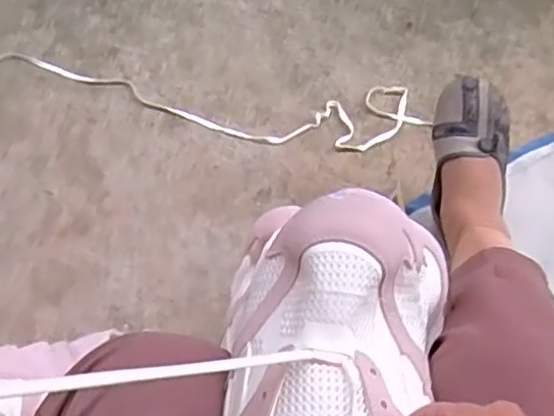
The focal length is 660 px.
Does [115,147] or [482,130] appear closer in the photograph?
[482,130]

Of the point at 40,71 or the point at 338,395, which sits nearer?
the point at 338,395

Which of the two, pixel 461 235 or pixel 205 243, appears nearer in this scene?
pixel 461 235

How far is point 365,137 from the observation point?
925 millimetres

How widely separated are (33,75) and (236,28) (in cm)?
32.5

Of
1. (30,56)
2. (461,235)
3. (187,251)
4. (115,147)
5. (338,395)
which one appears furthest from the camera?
(30,56)

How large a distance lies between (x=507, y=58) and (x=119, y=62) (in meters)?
0.582

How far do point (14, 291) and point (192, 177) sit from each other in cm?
27.2

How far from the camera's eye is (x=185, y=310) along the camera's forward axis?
32.16 inches

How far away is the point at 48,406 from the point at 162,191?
506 mm

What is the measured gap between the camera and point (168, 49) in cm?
102.8

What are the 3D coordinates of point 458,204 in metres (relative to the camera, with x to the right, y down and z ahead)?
(0.198, -0.004, 0.732)

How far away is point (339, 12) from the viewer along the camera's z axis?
1055mm

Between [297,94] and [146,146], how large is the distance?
0.765ft

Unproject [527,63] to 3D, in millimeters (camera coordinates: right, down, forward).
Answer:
(364, -210, 985)

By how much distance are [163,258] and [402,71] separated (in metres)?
0.444

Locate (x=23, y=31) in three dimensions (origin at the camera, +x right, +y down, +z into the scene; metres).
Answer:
(-0.411, -0.287, 1.058)

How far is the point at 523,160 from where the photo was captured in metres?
0.891

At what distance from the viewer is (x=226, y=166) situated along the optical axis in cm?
90.3

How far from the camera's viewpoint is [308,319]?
35.3 centimetres

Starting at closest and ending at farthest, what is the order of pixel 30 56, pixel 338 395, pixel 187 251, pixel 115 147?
pixel 338 395 → pixel 187 251 → pixel 115 147 → pixel 30 56

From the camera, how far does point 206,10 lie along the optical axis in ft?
3.510

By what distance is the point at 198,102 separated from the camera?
0.968 m
